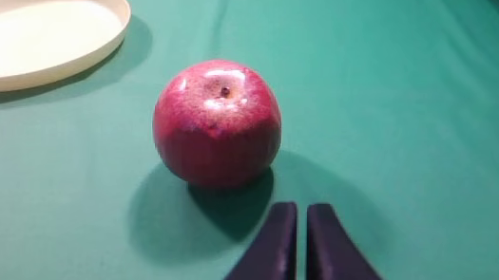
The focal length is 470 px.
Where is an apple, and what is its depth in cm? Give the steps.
Position in the image: (217, 122)
Edges: (153, 123), (280, 123)
Apparent span = 280 - 153 = 127 px
Physical span ≈ 7.6 cm
Depth = focal length · physical span / apparent span = 470 · 7.6 / 127 = 28.1 cm
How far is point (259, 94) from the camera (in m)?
0.285
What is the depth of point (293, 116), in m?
0.374
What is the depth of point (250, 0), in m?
0.543
